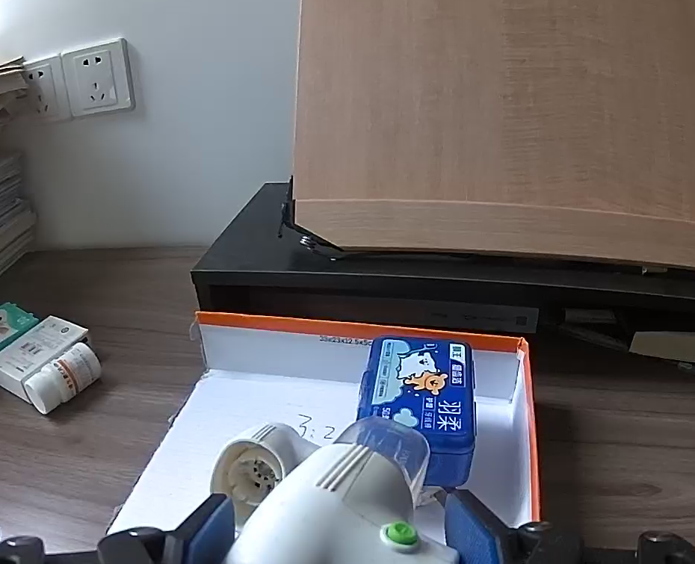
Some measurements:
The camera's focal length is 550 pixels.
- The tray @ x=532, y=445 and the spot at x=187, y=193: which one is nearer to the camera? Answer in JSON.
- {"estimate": "tray @ x=532, y=445"}
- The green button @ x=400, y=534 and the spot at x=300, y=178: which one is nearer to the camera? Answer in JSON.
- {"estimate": "green button @ x=400, y=534"}
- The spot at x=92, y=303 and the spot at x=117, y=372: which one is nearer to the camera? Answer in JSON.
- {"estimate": "spot at x=117, y=372"}
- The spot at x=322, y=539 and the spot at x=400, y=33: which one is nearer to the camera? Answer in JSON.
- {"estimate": "spot at x=322, y=539"}
